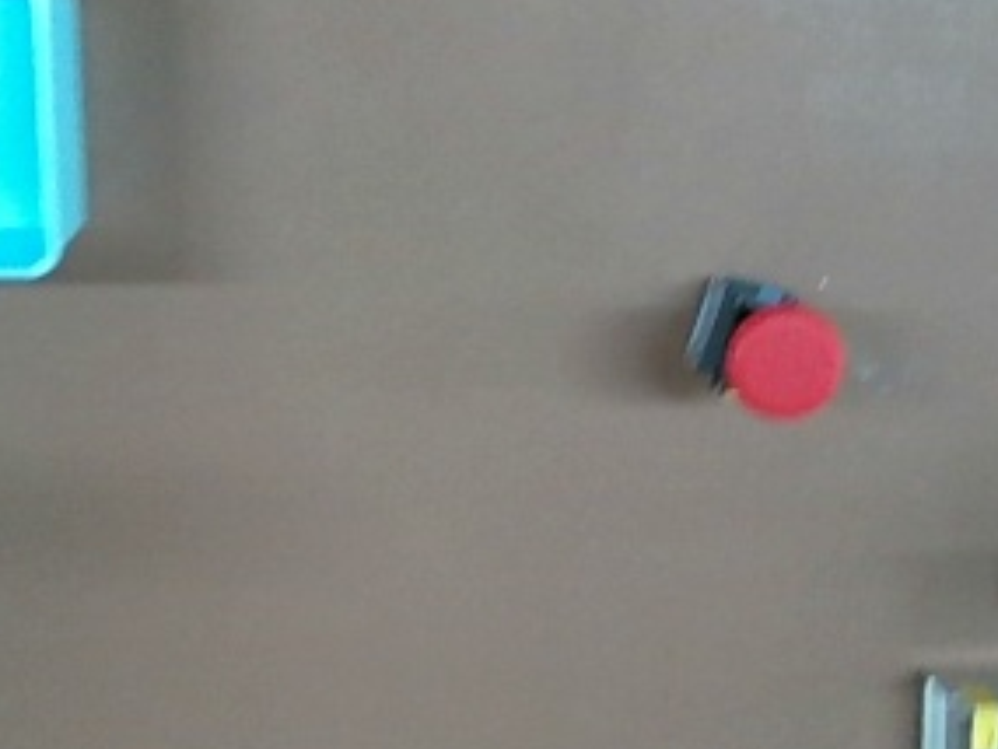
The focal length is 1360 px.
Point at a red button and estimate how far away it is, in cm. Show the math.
Position in the image: (789, 355)
Opposite edges: (726, 362), (845, 362)
Apparent size = 845 - 726 = 119 px
Real size: about 4.0 cm
Depth = focal length * real size / apparent size = 1360 * 4.0 / 119 = 45.7 cm
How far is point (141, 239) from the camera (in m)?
0.517
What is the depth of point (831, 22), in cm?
50.4
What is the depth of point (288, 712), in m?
0.543
